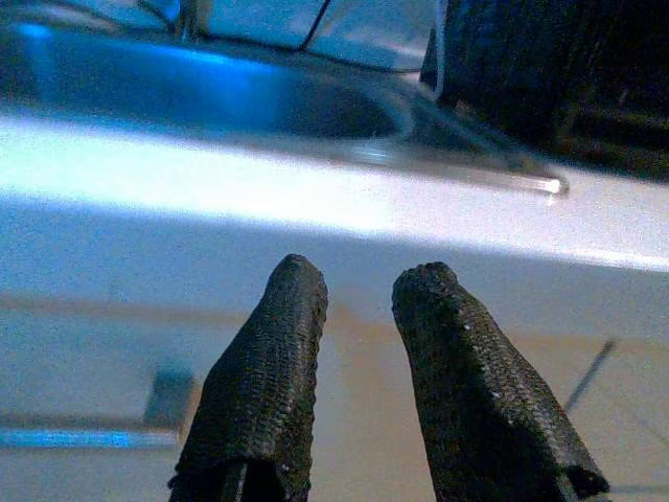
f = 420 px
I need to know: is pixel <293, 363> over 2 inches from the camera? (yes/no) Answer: yes
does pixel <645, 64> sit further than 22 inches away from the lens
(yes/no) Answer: no
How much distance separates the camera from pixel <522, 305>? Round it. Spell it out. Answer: six inches
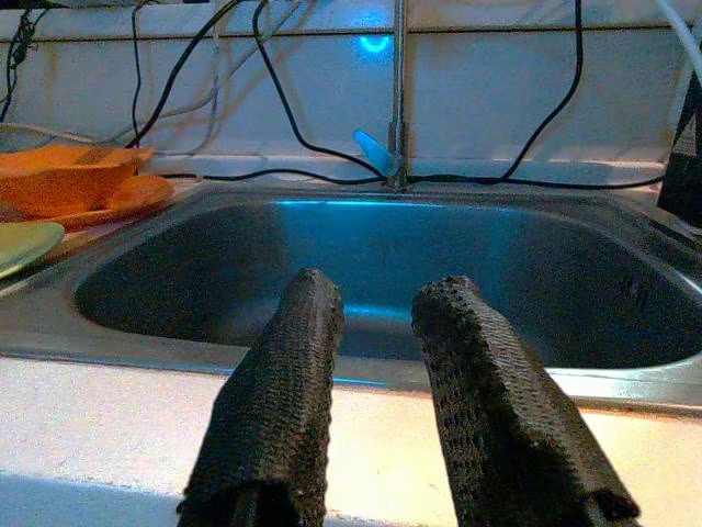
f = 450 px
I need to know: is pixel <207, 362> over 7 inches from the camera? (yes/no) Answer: yes
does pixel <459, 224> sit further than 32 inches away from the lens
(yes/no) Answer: no
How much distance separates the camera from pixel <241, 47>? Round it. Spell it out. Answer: twenty-two inches
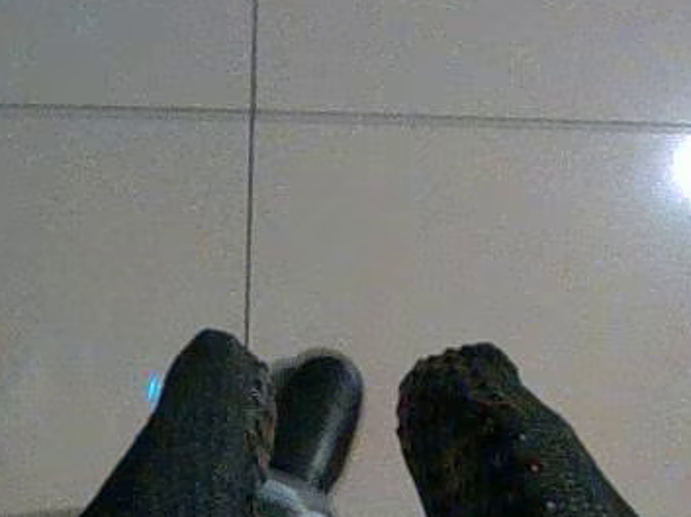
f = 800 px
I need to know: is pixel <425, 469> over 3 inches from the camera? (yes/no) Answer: yes
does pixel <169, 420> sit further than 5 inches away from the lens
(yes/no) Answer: no
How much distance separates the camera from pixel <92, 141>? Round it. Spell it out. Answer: twenty-six inches
